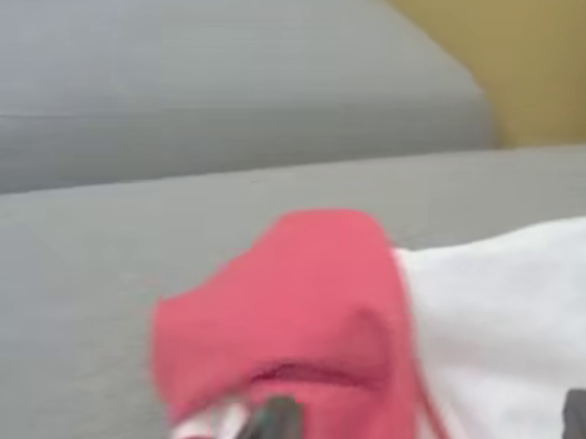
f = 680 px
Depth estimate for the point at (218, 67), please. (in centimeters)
65.3cm
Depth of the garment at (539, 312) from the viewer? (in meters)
0.177m
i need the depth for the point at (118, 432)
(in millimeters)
249mm
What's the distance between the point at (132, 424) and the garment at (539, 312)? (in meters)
0.155m
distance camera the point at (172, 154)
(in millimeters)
609mm
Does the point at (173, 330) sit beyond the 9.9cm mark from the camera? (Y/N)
Y
